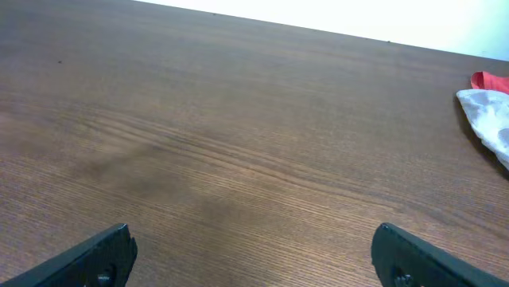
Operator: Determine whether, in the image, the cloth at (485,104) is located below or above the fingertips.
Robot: above
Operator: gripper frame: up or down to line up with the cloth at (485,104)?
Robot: down
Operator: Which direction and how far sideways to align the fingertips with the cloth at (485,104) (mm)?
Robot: 311 mm right
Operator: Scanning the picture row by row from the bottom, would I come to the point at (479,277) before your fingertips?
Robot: yes
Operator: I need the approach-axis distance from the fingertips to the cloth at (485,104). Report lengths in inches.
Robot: 10.4 in
